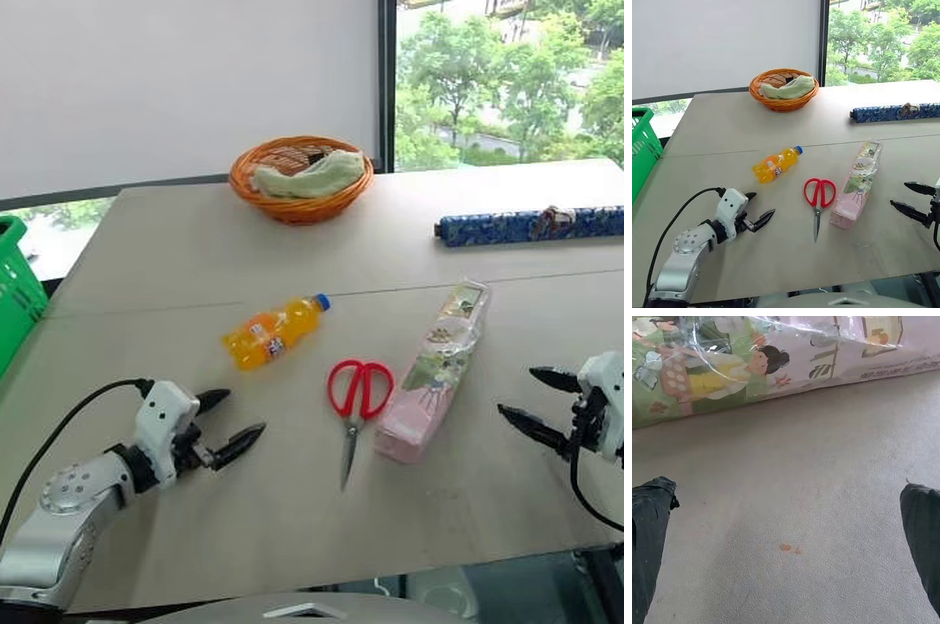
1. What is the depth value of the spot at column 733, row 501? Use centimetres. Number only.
14.1
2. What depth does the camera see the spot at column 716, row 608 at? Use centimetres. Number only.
11.2
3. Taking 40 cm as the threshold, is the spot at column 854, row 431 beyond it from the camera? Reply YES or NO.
NO
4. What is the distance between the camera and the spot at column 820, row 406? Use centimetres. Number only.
18.1
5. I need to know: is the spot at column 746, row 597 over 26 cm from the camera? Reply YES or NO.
NO
